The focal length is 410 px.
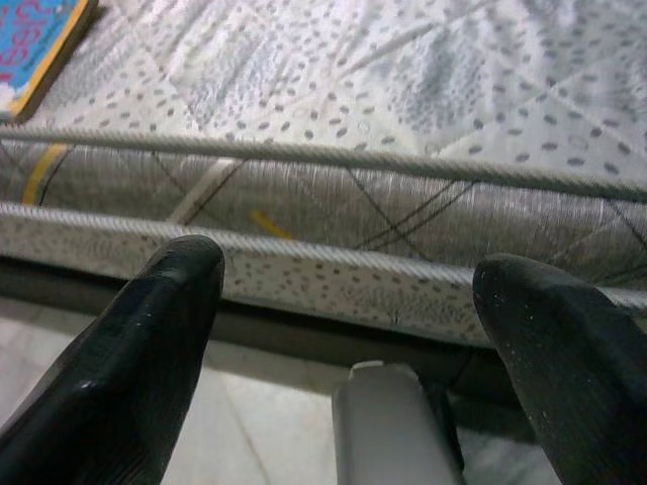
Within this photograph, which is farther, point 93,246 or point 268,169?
point 93,246

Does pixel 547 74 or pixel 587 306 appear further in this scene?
pixel 547 74

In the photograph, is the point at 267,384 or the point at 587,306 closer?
the point at 587,306

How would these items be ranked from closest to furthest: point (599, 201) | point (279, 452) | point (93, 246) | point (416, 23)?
point (599, 201) < point (416, 23) < point (93, 246) < point (279, 452)

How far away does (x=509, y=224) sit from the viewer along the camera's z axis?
235 millimetres

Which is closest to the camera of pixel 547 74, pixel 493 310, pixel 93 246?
pixel 493 310

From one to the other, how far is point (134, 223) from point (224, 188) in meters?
0.095

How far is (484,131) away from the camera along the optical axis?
0.816 feet

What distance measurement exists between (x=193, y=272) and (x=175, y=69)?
0.310 metres

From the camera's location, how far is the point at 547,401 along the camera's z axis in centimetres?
7.3

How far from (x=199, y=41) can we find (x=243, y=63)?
0.058 metres

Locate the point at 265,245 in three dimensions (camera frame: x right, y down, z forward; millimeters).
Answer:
(-45, 1, 298)

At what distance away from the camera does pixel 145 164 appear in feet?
0.960

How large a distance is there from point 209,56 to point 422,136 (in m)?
0.196

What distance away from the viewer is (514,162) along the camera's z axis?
23.4 cm

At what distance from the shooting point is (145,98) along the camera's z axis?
0.321 meters

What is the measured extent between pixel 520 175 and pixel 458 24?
0.480ft

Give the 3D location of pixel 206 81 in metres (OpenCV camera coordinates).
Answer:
(-0.094, -0.127, 0.318)

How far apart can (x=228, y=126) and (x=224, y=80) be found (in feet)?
0.173

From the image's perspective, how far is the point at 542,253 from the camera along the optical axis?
23.7 centimetres

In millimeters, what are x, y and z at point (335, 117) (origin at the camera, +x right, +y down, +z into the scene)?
(5, -84, 275)

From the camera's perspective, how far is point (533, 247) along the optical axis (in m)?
0.237

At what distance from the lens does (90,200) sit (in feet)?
1.068
